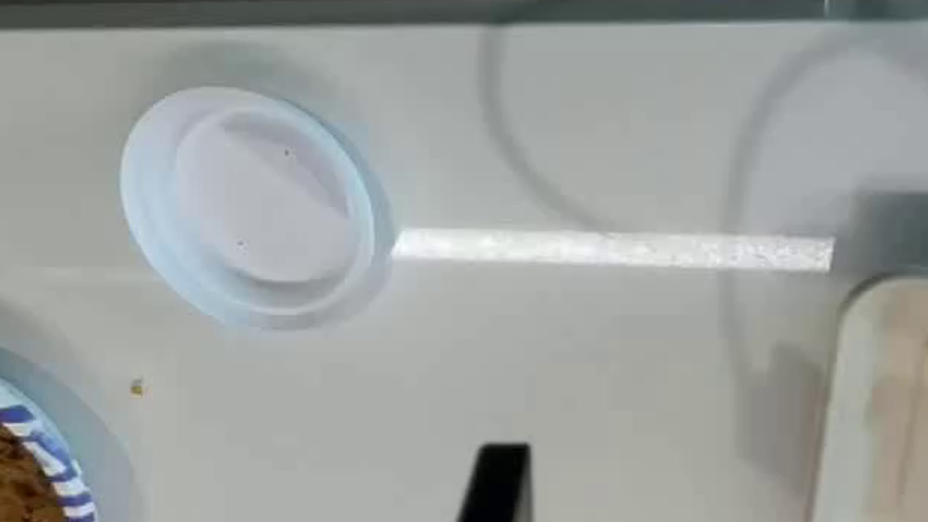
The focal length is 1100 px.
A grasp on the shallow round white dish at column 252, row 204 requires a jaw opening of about 0.098 m.
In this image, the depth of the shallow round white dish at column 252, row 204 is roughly 0.412 m.
